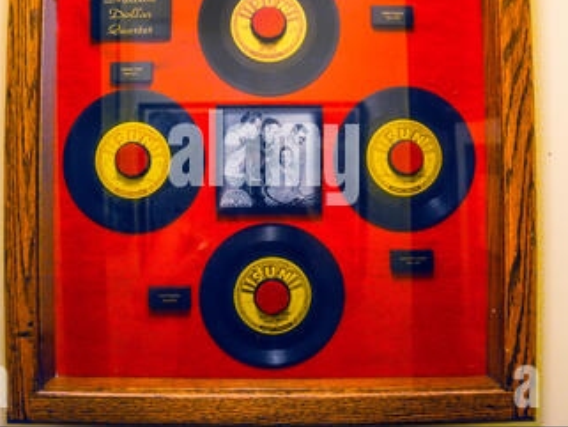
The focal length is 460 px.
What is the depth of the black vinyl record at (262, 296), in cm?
68.3
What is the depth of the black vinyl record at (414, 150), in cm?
68.7
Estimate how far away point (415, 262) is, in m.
0.68
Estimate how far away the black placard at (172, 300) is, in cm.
68.1
